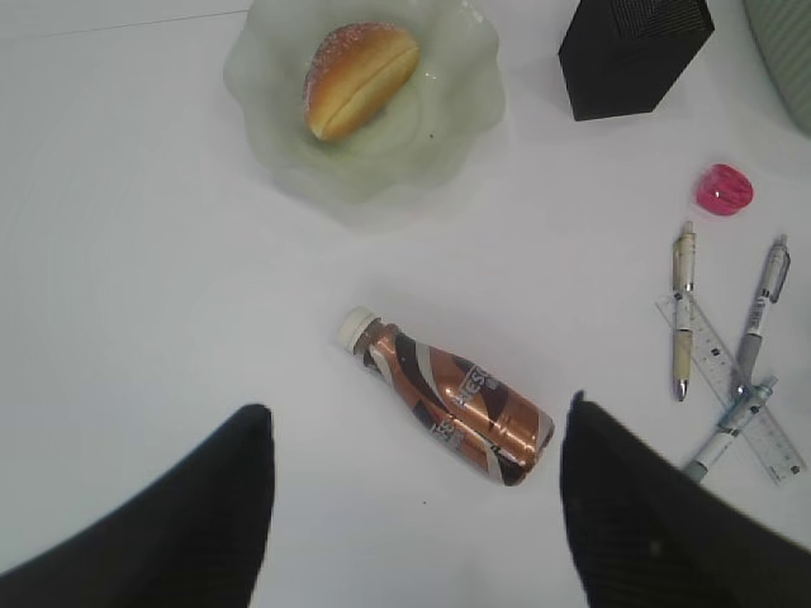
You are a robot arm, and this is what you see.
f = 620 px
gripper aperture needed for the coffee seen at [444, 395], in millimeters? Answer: 53 mm
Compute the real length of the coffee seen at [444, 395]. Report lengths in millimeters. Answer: 163 mm
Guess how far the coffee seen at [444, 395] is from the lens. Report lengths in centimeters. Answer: 42.2 cm
